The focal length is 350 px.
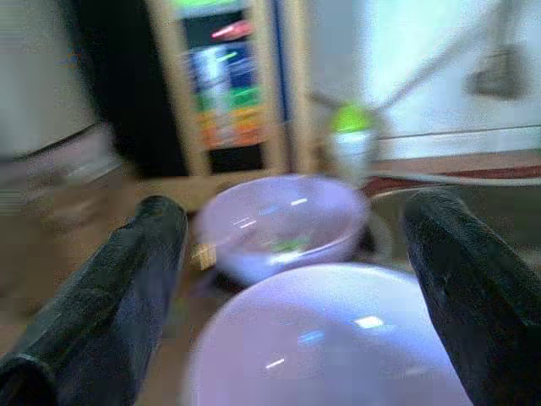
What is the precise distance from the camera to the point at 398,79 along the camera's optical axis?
0.491 m

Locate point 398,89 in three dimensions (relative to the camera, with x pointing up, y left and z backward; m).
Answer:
(0.168, -0.186, -0.497)

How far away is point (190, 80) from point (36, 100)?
0.142 m

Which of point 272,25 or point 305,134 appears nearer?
point 272,25

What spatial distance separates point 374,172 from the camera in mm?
496

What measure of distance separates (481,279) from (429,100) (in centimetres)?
50.8

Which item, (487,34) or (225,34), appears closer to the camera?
(225,34)

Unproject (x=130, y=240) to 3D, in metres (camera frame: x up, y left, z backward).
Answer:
(-0.008, 0.031, -0.074)

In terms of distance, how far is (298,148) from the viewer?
38.0cm

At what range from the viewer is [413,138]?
0.530 m

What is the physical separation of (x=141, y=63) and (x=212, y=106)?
0.266 feet

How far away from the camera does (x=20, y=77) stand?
0.235 m

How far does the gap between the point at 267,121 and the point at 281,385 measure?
255 millimetres

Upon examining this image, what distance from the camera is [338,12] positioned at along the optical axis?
458mm

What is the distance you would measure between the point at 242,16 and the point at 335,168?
221 millimetres

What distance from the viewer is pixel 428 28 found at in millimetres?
459

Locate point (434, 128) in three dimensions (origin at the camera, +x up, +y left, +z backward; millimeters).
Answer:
(115, -251, -523)

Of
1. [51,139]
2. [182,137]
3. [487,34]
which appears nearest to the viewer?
[51,139]

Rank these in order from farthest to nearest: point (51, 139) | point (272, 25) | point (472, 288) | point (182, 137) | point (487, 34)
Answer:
point (487, 34), point (182, 137), point (272, 25), point (51, 139), point (472, 288)

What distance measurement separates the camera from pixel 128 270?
0.216 feet

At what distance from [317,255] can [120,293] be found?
0.659ft

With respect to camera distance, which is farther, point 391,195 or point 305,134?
point 391,195

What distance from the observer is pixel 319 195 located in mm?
347
